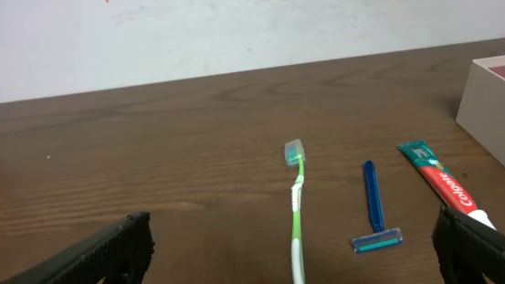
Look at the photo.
So is the toothpaste tube near column 456, row 197 left of the fingers, or right of them? Answer in a sentence.
Answer: It's right for the toothpaste tube near column 456, row 197.
Is the gripper going to be short of the toothbrush near column 294, row 147 even after moving 4 in in the direction it points?
Answer: yes
how far in front of the tool tip is the toothpaste tube near column 456, row 197, along the approach
Roughly is fine. Tell me briefly.
Answer: 6 in more.
